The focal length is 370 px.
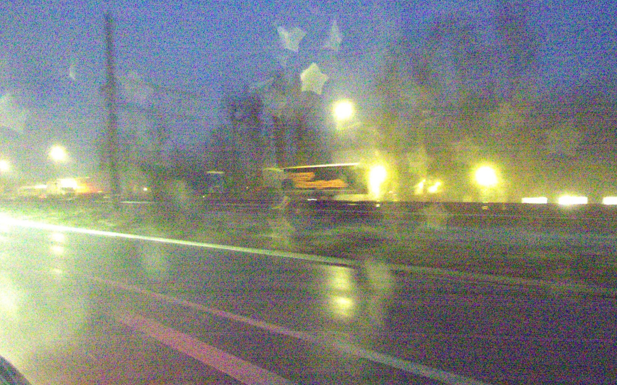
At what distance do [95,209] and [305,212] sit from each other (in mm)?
16848

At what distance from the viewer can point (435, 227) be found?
11063 mm

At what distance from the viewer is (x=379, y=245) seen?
902cm

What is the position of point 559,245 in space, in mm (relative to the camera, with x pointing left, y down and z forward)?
(-5214, 1064, 7800)

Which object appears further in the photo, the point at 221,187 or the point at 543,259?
the point at 221,187

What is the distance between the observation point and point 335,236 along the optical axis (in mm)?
10433

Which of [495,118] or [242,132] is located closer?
[495,118]

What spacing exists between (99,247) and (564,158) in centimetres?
6213

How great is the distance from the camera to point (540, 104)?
34785mm

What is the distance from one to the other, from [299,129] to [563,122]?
30.4m

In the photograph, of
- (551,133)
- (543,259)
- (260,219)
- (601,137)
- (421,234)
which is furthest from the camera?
(551,133)

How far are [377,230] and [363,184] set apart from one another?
84.6 ft

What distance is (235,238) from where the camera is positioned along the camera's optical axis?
1140 cm

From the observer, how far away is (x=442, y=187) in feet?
133

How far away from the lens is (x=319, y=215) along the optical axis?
1447cm

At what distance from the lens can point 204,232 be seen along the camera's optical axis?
12.4 meters

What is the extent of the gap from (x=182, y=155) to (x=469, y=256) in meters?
72.5

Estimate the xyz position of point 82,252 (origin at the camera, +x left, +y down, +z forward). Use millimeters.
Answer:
(5998, 1542, 9890)

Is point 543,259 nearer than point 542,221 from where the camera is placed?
Yes

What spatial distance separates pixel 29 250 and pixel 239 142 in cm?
4966

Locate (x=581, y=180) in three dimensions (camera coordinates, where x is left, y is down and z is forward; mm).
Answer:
(-39117, -1622, 53706)

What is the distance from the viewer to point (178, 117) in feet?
86.5

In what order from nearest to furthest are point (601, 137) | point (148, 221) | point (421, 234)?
point (421, 234)
point (148, 221)
point (601, 137)
